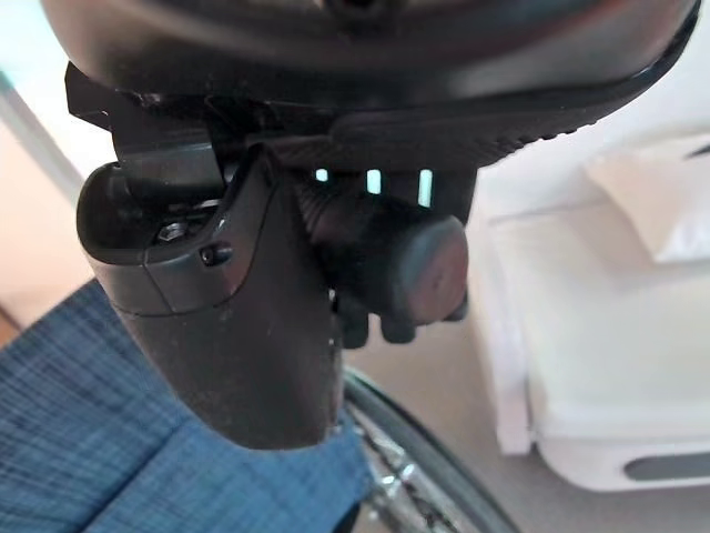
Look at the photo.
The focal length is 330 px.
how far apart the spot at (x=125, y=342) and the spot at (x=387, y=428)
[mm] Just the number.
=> 220
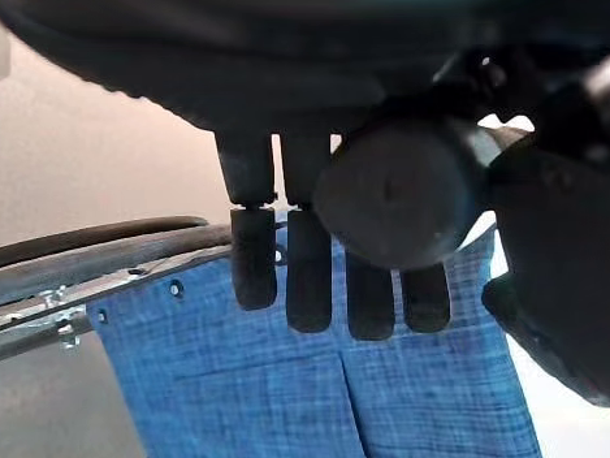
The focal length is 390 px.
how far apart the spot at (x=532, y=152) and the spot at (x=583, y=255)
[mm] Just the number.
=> 18
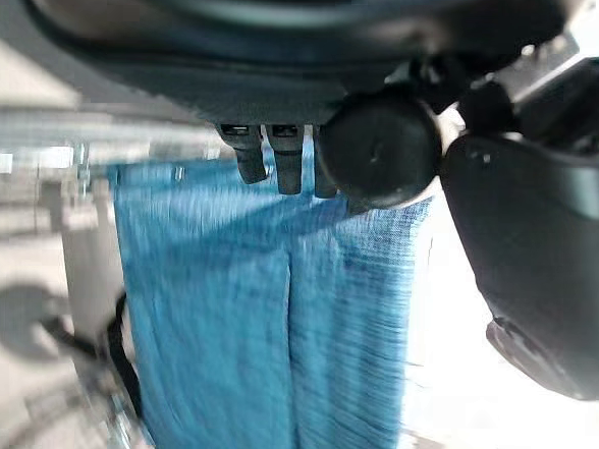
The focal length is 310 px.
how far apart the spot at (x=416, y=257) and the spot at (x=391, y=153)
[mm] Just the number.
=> 155
